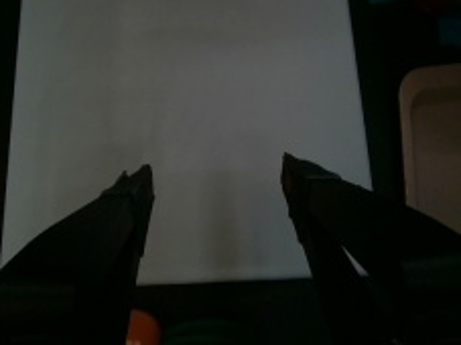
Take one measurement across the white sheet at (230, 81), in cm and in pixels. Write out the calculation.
True span ≈ 26.2 cm
Edges: (17, 81), (356, 81)
Apparent span = 356 − 17 = 339 px
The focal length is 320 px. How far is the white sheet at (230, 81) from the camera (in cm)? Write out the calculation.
Distance from the camera = focal length × true span ÷ apparent span = 320 × 26.2 ÷ 339 = 24.7 cm
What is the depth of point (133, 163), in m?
0.232
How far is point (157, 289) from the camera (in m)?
0.217
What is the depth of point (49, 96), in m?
0.250
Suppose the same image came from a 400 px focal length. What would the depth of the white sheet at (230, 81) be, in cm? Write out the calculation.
Distance from the camera = focal length × true span ÷ apparent span = 400 × 26.2 ÷ 339 = 30.9 cm
